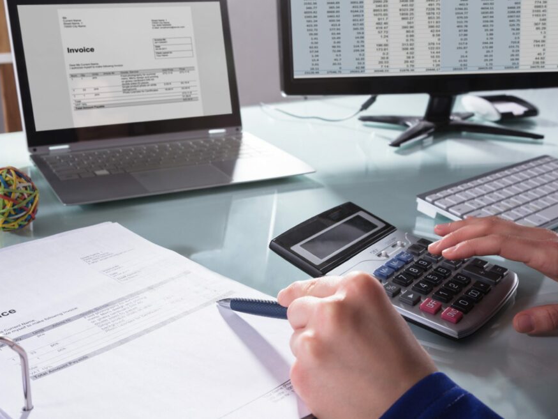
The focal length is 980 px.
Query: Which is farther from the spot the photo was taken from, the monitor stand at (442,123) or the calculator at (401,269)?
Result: The monitor stand.
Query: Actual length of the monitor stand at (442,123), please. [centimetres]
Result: About 25.4 centimetres.
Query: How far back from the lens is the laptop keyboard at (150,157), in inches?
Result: About 46.6 inches.
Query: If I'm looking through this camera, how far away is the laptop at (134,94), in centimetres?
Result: About 120.9 centimetres.
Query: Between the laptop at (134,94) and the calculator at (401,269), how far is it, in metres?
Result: About 0.466 metres.
